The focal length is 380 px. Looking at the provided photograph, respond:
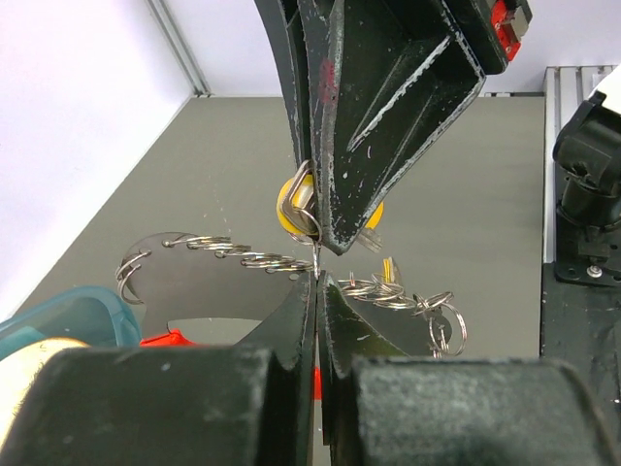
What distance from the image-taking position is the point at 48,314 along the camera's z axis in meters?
0.458

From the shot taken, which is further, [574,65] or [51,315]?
[574,65]

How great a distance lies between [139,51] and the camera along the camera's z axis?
75.2cm

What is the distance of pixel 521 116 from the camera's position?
57.7cm

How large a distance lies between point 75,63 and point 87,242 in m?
0.306

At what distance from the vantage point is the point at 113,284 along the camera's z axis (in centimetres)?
56.5

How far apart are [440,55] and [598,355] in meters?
0.369

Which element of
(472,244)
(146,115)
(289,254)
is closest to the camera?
(472,244)

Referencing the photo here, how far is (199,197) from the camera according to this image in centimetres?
64.0

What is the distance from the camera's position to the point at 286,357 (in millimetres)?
71

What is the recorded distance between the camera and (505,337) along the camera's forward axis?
0.391m

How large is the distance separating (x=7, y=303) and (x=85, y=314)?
0.228 meters

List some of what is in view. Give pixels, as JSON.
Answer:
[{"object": "keyring", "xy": [252, 259]}, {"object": "red clip", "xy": [160, 339]}]

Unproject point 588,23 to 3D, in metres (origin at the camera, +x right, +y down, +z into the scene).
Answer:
(0.410, -0.315, 0.563)

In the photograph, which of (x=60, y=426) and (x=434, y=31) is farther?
(x=434, y=31)

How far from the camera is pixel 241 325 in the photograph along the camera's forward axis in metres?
0.471

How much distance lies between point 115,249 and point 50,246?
12.5 centimetres

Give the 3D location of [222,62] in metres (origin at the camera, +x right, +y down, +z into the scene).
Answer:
(-0.206, -0.380, 0.838)
